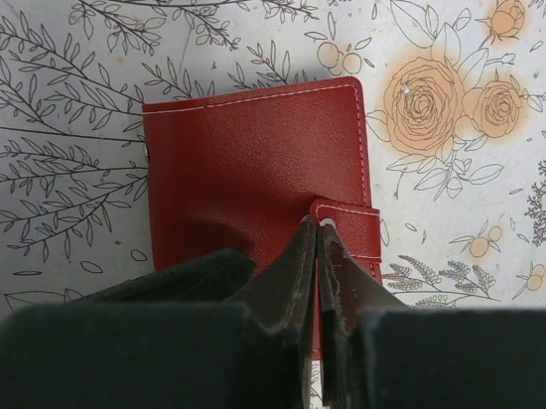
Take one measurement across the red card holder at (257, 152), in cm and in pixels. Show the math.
Physical span ~ 7.9 cm
Edges: (148, 191), (368, 178)
Apparent span = sqrt((368 - 148)**2 + (191 - 178)**2) = 220 px
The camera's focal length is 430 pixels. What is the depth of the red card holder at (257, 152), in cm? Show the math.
Depth = focal length * physical span / apparent span = 430 * 7.9 / 220 = 15.4 cm
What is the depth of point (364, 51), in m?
0.168
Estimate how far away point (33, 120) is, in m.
0.132
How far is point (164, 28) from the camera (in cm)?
14.1
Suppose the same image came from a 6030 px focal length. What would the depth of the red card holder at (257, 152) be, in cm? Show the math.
Depth = focal length * physical span / apparent span = 6030 * 7.9 / 220 = 216.5 cm
